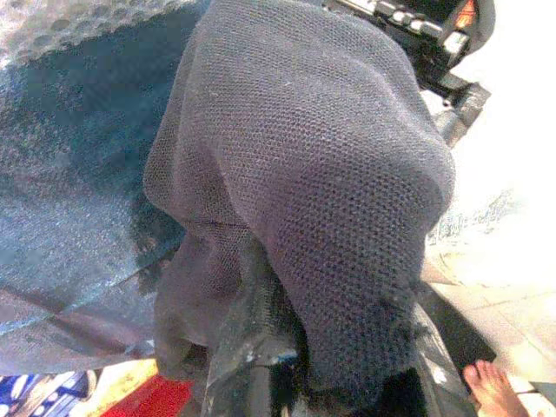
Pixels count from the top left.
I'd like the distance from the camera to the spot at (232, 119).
7.5 centimetres
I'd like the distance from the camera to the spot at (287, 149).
6.4 centimetres
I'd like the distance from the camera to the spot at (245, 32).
8.7 centimetres
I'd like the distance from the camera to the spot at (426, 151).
6.7 centimetres
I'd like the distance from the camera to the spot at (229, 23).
9.0 centimetres
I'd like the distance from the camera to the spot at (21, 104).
15.9 centimetres
